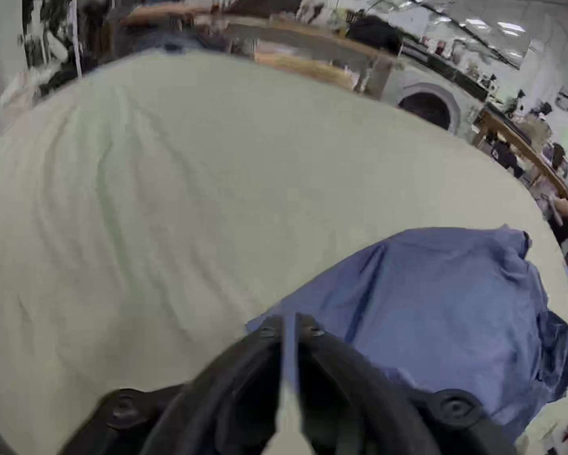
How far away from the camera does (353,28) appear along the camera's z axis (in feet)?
2.543

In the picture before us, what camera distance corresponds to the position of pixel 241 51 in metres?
1.180

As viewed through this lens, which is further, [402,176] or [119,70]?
[119,70]

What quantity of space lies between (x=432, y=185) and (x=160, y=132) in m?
0.516

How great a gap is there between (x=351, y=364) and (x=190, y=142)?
0.336 metres

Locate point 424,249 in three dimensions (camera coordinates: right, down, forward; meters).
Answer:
(0.190, 0.031, 0.271)

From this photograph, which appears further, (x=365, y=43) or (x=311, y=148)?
(x=365, y=43)

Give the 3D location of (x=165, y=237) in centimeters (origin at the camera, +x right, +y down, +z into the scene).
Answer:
(-11.8, 1.2, 20.8)

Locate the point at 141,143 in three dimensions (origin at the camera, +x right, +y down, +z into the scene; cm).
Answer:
(-21.4, -12.2, 28.2)

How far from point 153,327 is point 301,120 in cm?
43.1

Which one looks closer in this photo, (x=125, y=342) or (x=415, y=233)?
(x=125, y=342)

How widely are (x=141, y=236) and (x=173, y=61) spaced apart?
71.6cm

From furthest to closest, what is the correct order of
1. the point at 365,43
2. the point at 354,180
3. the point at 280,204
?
1. the point at 365,43
2. the point at 354,180
3. the point at 280,204

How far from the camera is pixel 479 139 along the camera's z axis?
99.9 centimetres

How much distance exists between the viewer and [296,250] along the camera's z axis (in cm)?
23.7

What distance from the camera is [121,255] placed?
0.184 m

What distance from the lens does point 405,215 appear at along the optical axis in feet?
1.042

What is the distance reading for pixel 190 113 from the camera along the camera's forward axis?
0.359 meters

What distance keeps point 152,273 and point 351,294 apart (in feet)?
0.592

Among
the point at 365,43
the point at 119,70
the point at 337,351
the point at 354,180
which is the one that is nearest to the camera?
the point at 337,351

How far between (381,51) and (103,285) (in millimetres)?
1166

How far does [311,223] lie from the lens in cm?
26.4

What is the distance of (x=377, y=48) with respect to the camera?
29.98 inches
